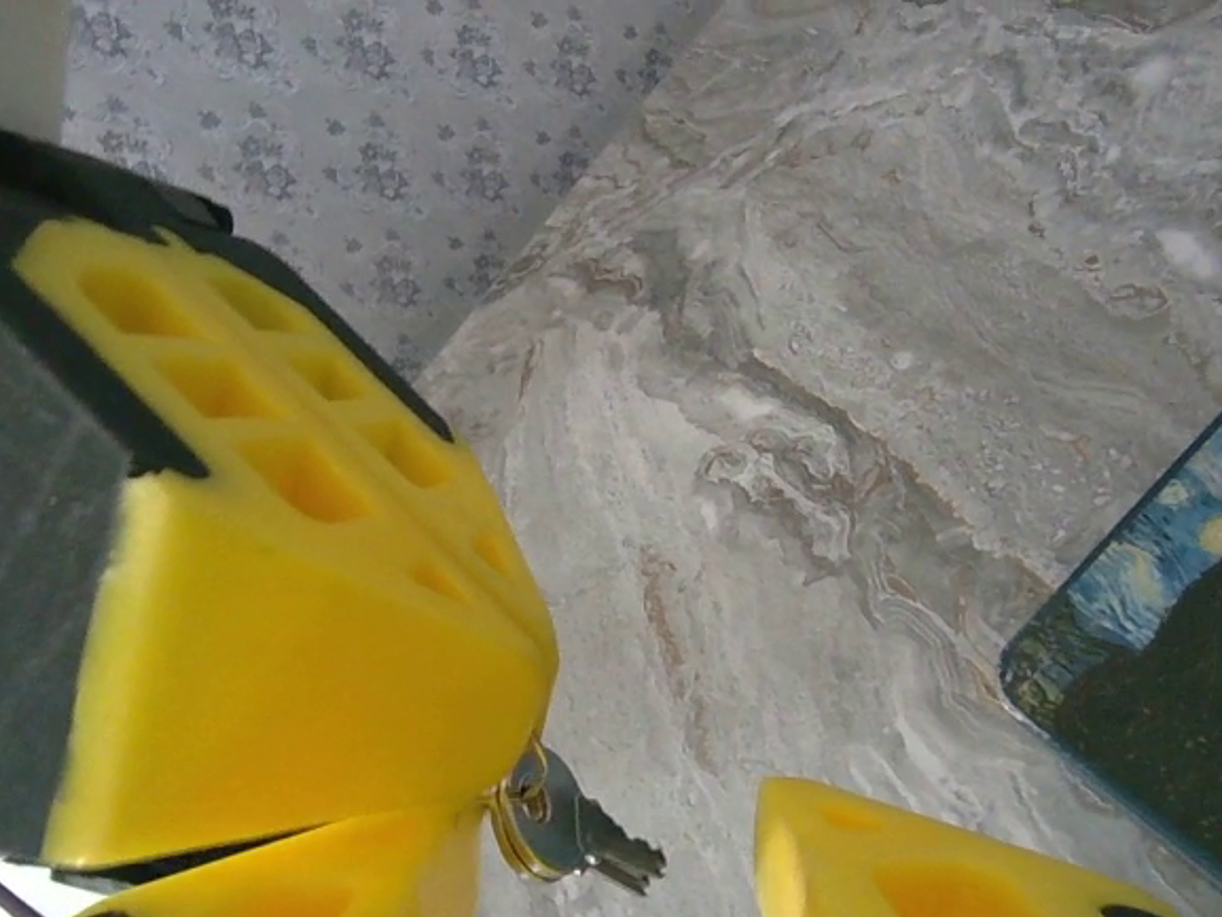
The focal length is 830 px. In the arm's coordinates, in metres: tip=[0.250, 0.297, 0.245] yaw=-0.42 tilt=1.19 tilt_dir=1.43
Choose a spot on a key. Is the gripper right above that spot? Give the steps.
Key: pixel (551, 831)
Spot straight below the gripper: (613, 822)
Offset right in the image: about -0.002 m
Offset up in the image: about -0.003 m
Image right, in the arm's axes = (cos(yaw), sin(yaw)) = (cos(-0.42), sin(-0.42)) = (0.913, -0.408)
Image up, in the arm's axes = (-sin(yaw), cos(yaw)) = (0.408, 0.913)
Move = offset right * image right + offset up * image up = -0.002 * (0.913, -0.408) + (-0.003) * (0.408, 0.913) = (-0.003, -0.002) m
Goal = tip + move = (0.250, 0.297) + (-0.003, -0.002) = (0.247, 0.295) m
Distance to move = sqrt((-0.003)^2 + (-0.002)^2) = 0.004 m
Lined up (within 0.02 m)? 0.004 < 0.02, so yes
